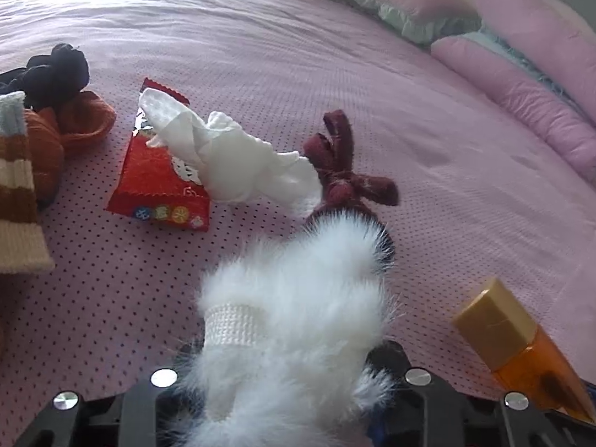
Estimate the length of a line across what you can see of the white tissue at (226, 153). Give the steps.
Actual span ≈ 3.2 cm
Edges: (207, 191), (241, 127)
Span in pixels = √((241 − 207)² + (191 − 127)²) = 72 px
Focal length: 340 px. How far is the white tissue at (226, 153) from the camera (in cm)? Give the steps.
Distance = focal length × actual span / span in pixels = 340 × 3.2 / 72 = 15.1 cm
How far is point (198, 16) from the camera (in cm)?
43.1
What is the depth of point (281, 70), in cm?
33.8
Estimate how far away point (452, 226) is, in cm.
23.4
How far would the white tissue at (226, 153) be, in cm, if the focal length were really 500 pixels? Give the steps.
Distance = focal length × actual span / span in pixels = 500 × 3.2 / 72 = 22.2 cm
